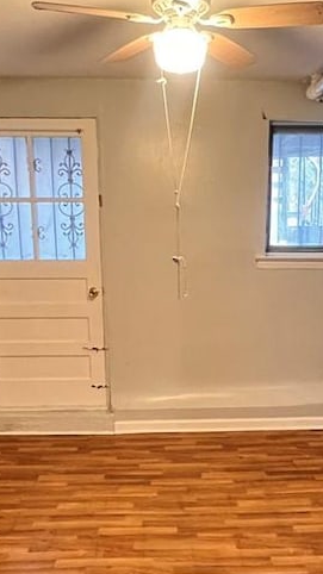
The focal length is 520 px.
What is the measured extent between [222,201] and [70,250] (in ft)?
3.59

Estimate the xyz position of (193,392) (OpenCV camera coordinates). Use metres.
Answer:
(0.24, 0.79, 3.75)

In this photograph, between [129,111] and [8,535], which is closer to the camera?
[8,535]

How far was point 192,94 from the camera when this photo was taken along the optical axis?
3.56 m

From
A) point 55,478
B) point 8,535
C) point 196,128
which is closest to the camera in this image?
point 8,535

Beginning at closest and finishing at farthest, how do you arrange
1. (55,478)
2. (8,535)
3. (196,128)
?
(8,535), (55,478), (196,128)

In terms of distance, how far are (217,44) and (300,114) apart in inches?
65.0

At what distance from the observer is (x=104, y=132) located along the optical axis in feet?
11.8

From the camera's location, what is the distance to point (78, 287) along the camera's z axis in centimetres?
368

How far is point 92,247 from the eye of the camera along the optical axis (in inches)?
143

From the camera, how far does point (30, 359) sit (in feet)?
12.3

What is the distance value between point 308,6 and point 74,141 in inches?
86.4

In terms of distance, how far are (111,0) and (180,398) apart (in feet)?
8.20

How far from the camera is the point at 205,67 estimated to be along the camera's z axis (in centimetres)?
325

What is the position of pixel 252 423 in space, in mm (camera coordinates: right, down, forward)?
(678, 1029, 3729)

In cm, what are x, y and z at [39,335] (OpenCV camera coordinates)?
(-85, 37, 373)

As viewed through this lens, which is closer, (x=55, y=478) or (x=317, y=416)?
(x=55, y=478)

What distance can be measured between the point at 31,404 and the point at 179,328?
3.99 ft

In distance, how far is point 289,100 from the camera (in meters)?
3.57

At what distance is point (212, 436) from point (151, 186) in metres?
1.79

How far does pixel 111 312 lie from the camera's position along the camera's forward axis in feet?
12.1

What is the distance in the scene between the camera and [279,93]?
140 inches
